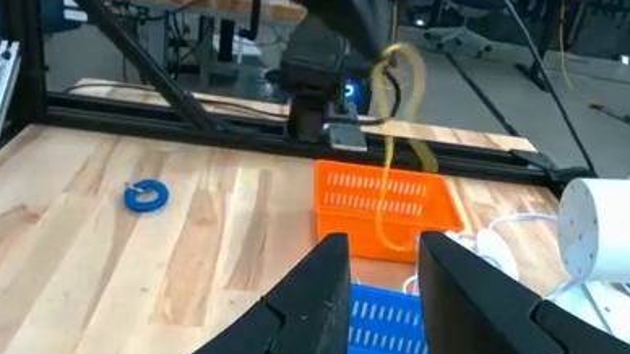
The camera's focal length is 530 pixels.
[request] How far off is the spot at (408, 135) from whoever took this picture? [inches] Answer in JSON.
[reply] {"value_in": 33.2}
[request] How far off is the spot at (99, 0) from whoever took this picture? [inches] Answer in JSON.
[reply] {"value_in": 25.6}
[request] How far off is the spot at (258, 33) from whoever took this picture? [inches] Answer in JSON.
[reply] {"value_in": 62.9}
